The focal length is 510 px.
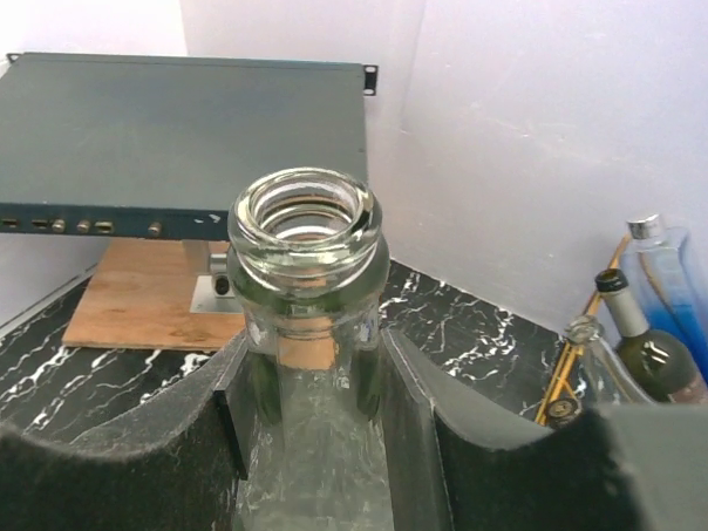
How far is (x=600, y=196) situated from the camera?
2.098 ft

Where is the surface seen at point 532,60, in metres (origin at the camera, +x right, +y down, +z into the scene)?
(0.203, -0.235, 0.593)

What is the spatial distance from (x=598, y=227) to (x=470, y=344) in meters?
0.232

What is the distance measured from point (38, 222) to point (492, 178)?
1.791 feet

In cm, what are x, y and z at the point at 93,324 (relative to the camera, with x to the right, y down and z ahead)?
(-38.0, 8.5, 71.6)

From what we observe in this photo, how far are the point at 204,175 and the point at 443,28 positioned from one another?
1.145 feet

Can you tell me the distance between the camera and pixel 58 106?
0.553 meters

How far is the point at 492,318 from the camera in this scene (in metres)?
0.787

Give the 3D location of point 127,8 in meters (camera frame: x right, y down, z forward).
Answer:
(-0.337, -0.380, 0.735)

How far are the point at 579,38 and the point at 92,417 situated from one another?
72.5 cm

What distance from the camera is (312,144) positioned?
53.5 centimetres

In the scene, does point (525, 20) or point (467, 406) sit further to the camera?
point (525, 20)

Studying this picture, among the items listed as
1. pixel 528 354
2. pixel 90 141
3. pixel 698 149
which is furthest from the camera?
pixel 528 354

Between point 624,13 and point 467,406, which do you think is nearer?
point 467,406

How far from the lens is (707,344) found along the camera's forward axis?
572 mm

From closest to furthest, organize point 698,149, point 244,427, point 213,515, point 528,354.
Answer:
point 213,515, point 244,427, point 698,149, point 528,354

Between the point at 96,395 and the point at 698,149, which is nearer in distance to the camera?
the point at 698,149

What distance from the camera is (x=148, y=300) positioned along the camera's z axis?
0.754 metres

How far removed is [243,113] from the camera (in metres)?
0.565

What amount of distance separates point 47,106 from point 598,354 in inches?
24.71

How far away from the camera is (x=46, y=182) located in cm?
46.9

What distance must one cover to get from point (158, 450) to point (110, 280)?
0.801 meters

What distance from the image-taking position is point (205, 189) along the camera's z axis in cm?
47.8
